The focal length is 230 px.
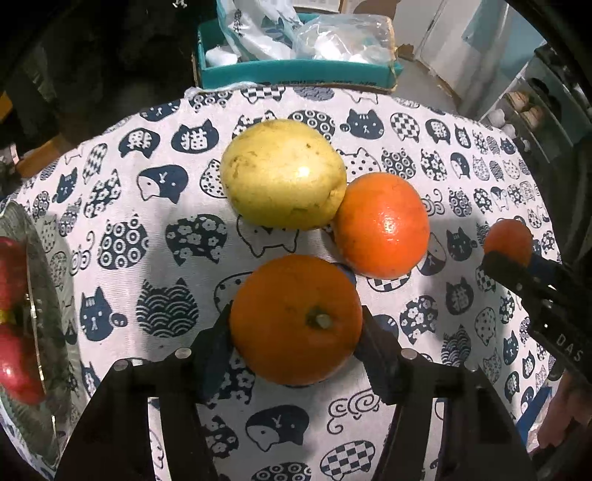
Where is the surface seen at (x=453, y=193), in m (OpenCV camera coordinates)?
(0.169, -0.060, 0.194)

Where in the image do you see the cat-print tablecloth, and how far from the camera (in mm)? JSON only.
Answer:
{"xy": [155, 229], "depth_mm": 124}

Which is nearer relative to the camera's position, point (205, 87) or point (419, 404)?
point (419, 404)

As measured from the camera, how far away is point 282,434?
0.358 ft

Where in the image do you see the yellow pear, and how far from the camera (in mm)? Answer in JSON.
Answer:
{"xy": [283, 173], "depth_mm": 98}

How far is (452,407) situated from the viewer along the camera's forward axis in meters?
0.049

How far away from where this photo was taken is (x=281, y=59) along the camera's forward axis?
0.894ft

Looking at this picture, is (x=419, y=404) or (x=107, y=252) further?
(x=107, y=252)

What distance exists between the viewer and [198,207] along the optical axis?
0.142m

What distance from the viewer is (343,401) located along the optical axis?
124 mm

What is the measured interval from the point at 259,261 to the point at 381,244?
7.4cm

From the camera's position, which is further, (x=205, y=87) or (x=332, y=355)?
(x=205, y=87)

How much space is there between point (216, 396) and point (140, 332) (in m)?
0.059

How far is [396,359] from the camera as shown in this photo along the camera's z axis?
71mm

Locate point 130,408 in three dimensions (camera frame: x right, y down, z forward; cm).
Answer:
(-5.3, 5.1, 4.5)

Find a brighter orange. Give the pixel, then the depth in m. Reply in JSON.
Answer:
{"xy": [383, 226], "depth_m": 0.111}

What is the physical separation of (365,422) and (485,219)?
0.247 m

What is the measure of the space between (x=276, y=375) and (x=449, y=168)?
10.20 inches

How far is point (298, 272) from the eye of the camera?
0.303ft

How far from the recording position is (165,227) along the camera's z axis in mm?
128
